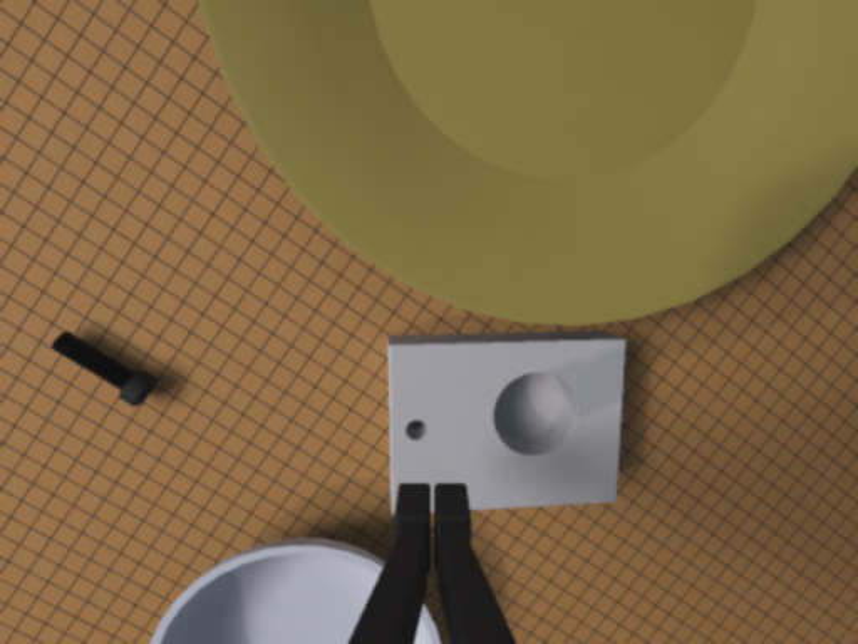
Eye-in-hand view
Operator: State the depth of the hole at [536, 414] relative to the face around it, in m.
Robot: about 0.016 m
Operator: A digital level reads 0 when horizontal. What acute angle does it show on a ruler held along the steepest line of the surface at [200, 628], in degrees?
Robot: about 43 degrees
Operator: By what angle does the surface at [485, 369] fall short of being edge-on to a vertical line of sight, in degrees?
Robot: about 90 degrees
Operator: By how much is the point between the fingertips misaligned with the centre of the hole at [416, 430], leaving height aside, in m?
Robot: about 0.006 m
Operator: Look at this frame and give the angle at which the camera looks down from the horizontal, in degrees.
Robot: about 79 degrees
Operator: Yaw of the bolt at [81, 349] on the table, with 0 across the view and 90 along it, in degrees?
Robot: about 37 degrees
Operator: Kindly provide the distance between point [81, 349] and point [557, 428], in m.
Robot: about 0.176 m
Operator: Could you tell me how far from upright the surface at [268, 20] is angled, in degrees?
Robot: about 72 degrees
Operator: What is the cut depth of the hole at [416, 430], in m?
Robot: about 0.011 m
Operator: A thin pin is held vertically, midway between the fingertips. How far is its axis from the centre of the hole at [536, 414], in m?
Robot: about 0.044 m
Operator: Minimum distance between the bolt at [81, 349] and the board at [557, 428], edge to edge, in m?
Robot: about 0.084 m
